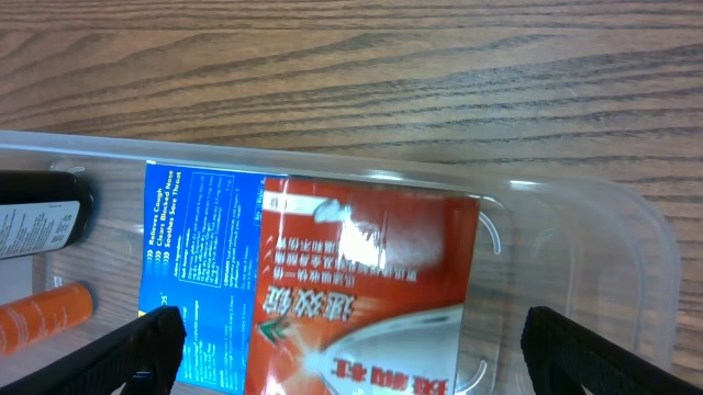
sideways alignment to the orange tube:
182 millimeters to the left
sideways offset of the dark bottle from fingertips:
175 millimeters to the left
